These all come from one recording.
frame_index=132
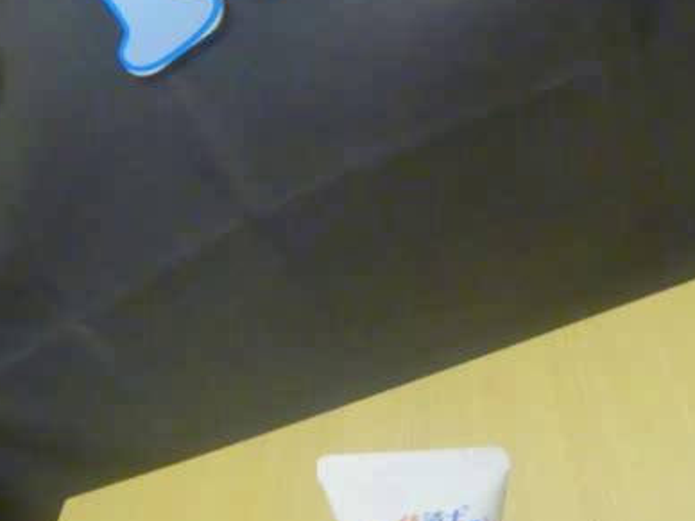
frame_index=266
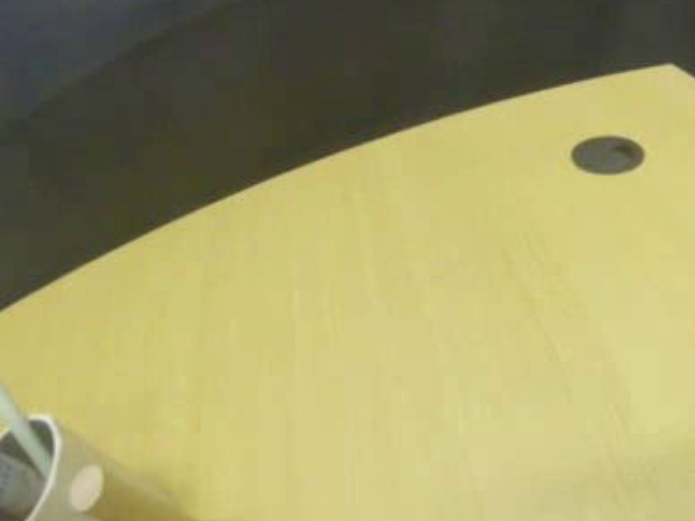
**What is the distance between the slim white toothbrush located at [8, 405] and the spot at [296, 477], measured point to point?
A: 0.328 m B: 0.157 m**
B

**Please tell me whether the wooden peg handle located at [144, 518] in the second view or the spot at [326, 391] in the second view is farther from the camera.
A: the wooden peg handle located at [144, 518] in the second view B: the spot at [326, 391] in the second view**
B

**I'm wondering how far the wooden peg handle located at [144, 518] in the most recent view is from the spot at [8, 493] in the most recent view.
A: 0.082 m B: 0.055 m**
A

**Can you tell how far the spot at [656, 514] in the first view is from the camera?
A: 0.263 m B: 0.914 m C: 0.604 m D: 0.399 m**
A

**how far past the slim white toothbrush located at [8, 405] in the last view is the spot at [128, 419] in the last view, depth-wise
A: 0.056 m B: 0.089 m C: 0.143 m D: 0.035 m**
C

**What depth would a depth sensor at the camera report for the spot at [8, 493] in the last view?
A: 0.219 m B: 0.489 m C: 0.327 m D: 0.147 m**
A

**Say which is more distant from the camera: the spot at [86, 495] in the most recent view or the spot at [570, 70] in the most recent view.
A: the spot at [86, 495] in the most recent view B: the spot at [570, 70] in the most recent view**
B

